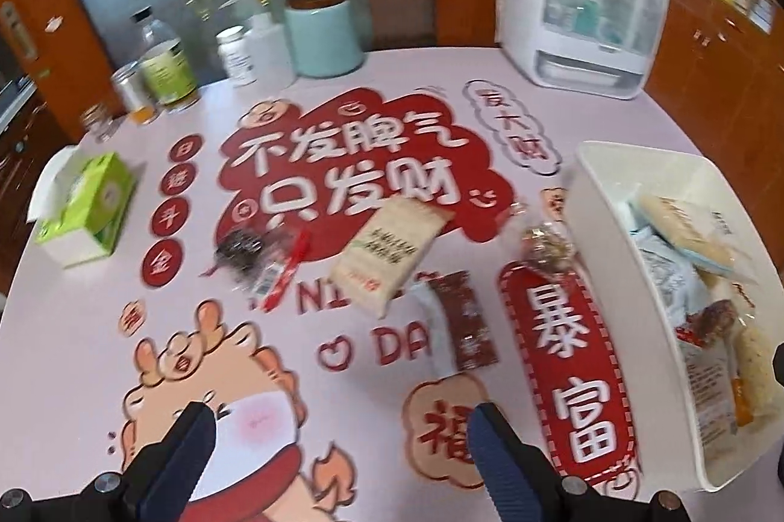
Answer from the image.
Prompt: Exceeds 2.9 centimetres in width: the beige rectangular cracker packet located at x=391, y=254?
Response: Yes.

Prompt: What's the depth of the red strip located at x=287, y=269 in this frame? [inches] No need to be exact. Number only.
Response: 14

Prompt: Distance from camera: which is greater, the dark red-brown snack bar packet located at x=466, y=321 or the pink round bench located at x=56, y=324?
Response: pink round bench

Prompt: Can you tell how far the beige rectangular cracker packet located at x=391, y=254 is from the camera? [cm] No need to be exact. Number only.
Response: 32

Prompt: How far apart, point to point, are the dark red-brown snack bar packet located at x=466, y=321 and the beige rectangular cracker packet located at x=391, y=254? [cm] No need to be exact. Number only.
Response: 9

